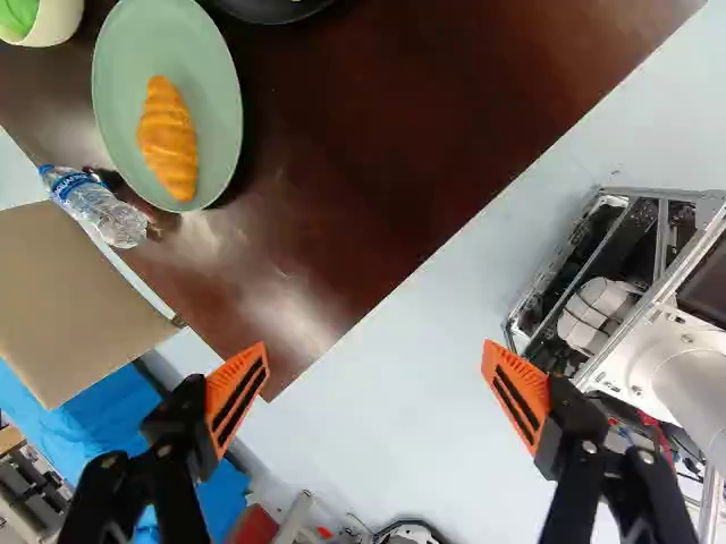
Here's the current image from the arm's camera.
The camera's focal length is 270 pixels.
Q1. Measure how far the croissant at 168,138 and the green plate at 216,67 are from each other.
A1. ~101 mm

Q2. For this image, determine the depth of the green plate at 216,67.
A2. ~309 mm

Q3. which is nearer, the croissant at 168,138 or the bottle at 99,206
A3. The croissant

Q4. How far does pixel 288,484 lie from the point of view of this shot?
A4. ~1869 mm

Q5. How far is pixel 506,311 from the bottle at 99,206?
A5. ~1125 mm

Q6. Depth to pixel 600,232, please.
A6. ~794 mm

